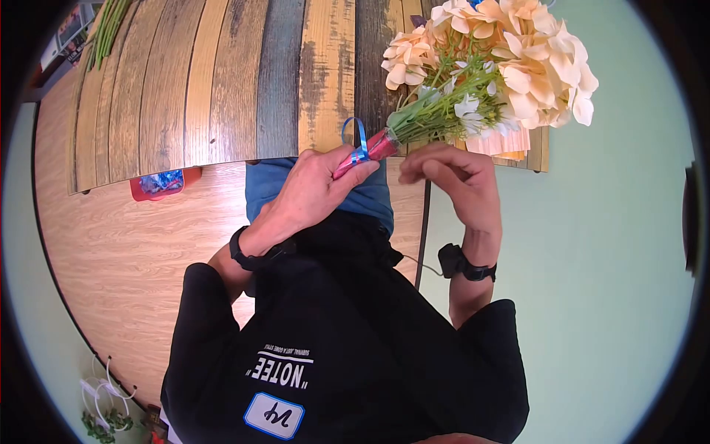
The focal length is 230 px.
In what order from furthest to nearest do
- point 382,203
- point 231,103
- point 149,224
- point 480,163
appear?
point 149,224, point 382,203, point 231,103, point 480,163

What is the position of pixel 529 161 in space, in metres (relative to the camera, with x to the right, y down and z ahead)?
(0.468, -0.153, 0.458)

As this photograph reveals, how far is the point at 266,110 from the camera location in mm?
264

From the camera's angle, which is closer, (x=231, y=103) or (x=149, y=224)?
(x=231, y=103)

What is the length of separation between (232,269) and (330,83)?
0.969ft

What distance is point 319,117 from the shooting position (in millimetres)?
288

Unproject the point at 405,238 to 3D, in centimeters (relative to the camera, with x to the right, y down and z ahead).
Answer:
(30.3, 11.2, 129.7)

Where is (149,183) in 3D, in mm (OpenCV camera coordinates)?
(-871, -154, 677)

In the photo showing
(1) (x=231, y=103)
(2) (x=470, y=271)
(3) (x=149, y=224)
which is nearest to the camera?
(1) (x=231, y=103)

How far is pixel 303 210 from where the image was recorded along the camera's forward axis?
0.801 feet

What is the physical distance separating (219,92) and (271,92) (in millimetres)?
74

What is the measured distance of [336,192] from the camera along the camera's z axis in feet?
0.822

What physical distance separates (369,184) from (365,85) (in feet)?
0.977

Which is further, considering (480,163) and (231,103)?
(231,103)

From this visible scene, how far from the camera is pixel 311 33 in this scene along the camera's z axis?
0.245m

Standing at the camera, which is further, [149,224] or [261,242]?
[149,224]

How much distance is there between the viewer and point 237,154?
26.7 centimetres

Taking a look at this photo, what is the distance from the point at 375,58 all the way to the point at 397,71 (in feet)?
0.263

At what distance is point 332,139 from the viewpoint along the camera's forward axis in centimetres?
30.2

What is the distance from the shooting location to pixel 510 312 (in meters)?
0.273

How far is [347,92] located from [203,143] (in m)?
0.213

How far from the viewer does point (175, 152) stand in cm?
23.4

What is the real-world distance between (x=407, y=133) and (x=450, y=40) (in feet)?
0.495
